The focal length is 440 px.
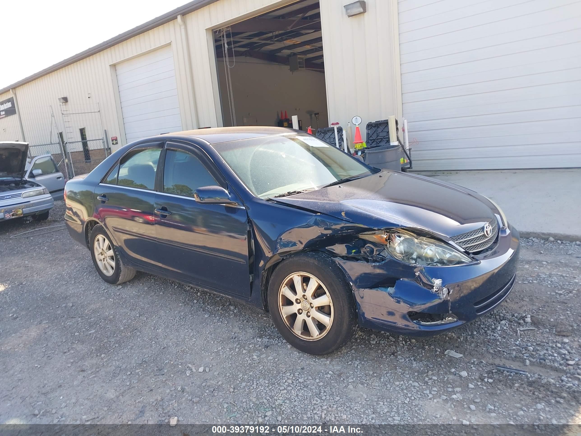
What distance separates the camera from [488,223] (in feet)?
10.3

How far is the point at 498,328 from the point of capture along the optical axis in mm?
3166

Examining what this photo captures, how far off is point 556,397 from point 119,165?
14.0 feet

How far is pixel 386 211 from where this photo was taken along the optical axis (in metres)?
2.91

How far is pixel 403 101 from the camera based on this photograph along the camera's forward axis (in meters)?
8.98

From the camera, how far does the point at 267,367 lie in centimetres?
303

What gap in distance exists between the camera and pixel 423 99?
876 centimetres

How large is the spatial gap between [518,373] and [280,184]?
82.4 inches

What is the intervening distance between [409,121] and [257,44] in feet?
37.5

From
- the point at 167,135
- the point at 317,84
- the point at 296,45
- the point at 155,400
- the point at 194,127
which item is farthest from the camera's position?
the point at 317,84

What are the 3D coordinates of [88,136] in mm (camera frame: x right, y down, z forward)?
(-8326, -3354, 18047)

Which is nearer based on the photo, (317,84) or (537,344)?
(537,344)

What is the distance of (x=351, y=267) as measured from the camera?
109 inches

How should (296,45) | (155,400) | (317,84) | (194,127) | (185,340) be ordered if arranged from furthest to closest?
1. (317,84)
2. (296,45)
3. (194,127)
4. (185,340)
5. (155,400)

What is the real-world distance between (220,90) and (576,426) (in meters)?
13.0

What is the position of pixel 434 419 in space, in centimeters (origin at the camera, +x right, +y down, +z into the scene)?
(77, 108, 236)

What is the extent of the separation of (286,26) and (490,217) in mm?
12371

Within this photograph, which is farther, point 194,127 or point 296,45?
point 296,45

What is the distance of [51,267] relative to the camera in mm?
5965

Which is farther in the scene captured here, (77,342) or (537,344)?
(77,342)

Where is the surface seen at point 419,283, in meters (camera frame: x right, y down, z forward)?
(0.76, 0.39, 2.59)

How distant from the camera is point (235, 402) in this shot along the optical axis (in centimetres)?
269

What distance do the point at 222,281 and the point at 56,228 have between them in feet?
21.2
